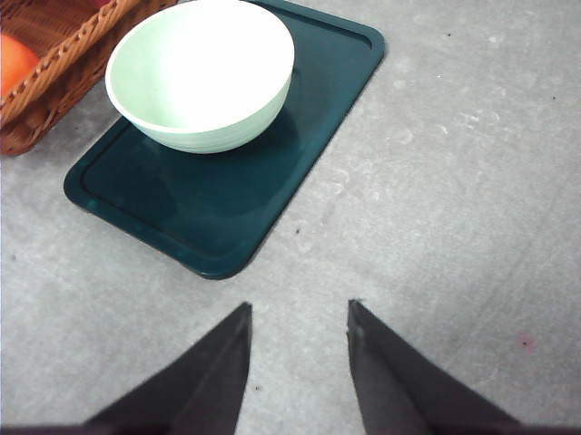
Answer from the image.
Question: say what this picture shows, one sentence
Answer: A wrist camera view of a pale green bowl on a dark green tray, with part of a wicker basket beside it and the gripper fingers at the bottom edge.

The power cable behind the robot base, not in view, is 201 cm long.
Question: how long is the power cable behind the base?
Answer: The power cable is 201 cm long.

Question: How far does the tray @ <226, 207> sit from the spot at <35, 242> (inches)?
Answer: 5.6 inches

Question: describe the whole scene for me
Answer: A dark rectangular tray with a light green bowl on it sits on a worn grey surface, next to a brown woven basket that's partly out of frame. Two dark gripper fingers come in from the bottom, and most of the right side is bare surface.

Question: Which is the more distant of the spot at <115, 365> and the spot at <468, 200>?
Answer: the spot at <468, 200>

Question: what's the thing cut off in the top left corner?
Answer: It's a brown woven basket with something orange in it.

